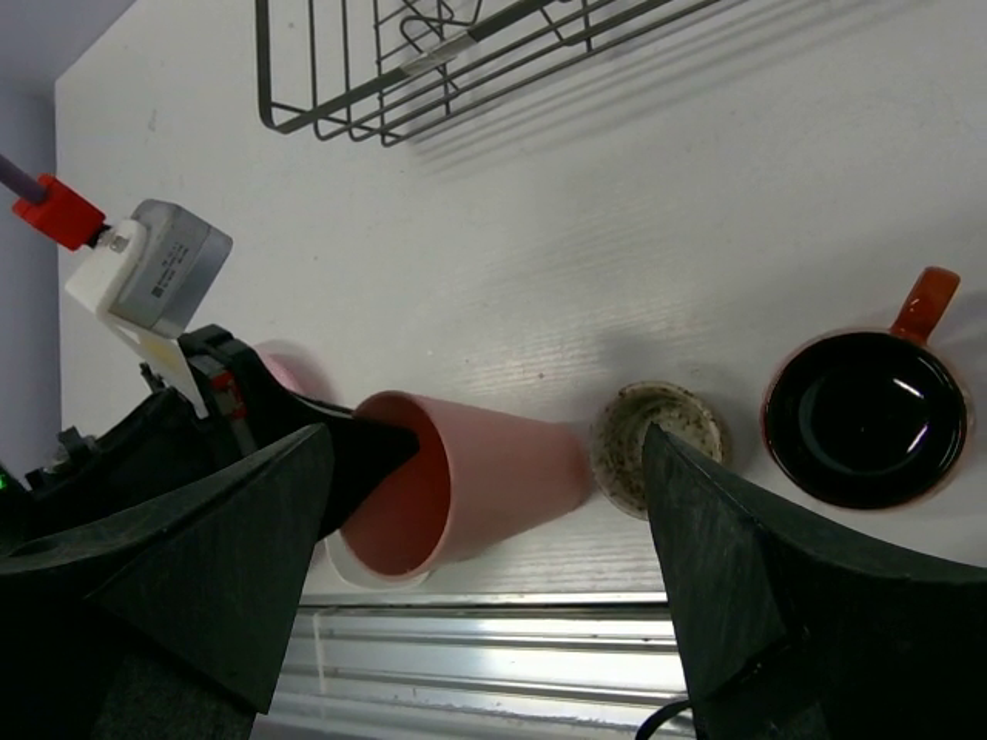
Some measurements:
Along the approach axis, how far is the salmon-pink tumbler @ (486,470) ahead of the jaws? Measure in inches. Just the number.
2.3
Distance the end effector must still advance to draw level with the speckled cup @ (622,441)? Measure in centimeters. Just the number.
11.0
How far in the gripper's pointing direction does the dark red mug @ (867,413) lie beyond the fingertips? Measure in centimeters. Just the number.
8.3
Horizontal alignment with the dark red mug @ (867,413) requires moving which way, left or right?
right
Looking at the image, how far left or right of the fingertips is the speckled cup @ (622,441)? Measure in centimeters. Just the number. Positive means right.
7.1
